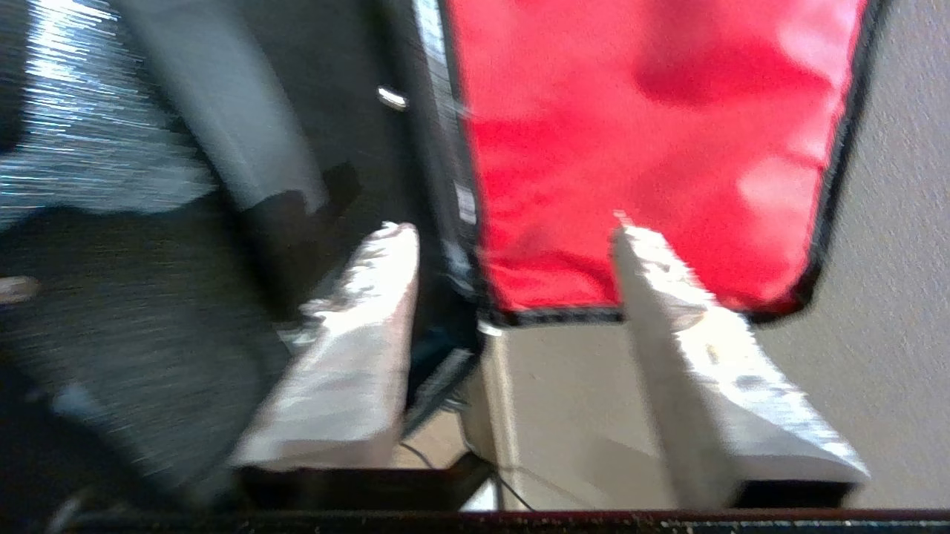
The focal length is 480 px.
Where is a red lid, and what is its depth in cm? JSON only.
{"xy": [631, 111], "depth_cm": 25.0}
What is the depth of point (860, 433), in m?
0.31
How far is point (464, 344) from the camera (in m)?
0.31
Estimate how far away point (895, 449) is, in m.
0.30
